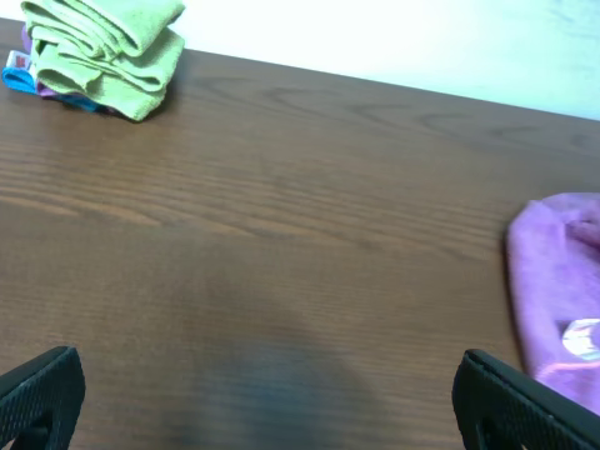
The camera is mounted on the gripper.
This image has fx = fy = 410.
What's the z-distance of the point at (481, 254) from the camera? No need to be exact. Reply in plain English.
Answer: Around 0.38 m.
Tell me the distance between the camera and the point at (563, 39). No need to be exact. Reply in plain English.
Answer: I'd say 0.62 m.
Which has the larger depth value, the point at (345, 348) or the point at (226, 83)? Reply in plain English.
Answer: The point at (226, 83) is farther.
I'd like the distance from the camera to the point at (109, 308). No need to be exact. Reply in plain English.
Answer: It's 0.25 m away.
